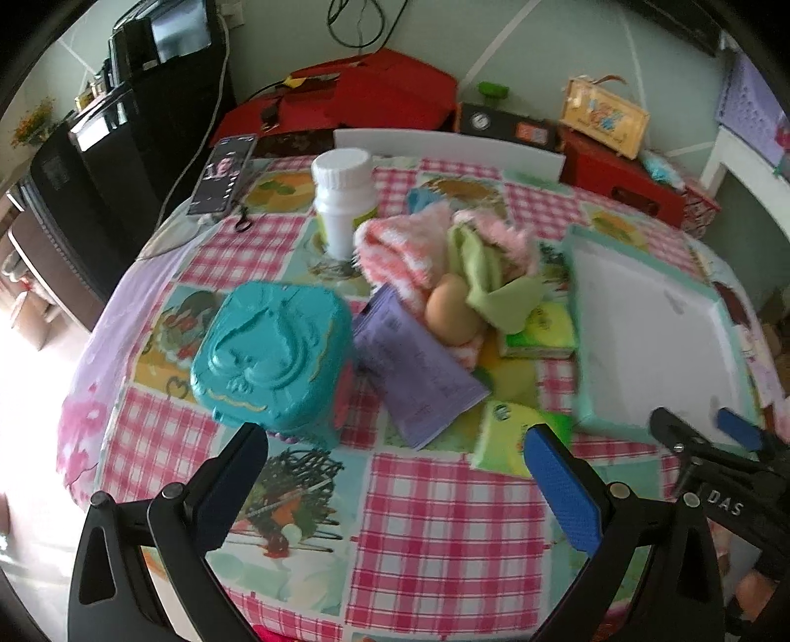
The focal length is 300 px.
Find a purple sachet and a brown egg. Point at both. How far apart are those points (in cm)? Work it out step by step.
Purple sachet: at (423, 388), depth ≈ 20.1 cm
Brown egg: at (451, 319), depth ≈ 20.4 cm
Gap in the image plane ≈ 5.0 cm
Depth gap = 20.4 − 20.1 = 0.3 cm
Distance = √(gap in the image plane² + depth gap²) = √(5.0² + 0.3²) = 5.0 cm
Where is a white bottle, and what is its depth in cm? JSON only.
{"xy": [346, 197], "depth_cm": 22.9}
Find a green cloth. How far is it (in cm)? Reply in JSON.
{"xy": [506, 306], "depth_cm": 18.6}
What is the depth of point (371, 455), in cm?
19.3
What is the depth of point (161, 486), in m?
0.167
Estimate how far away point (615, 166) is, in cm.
40.2
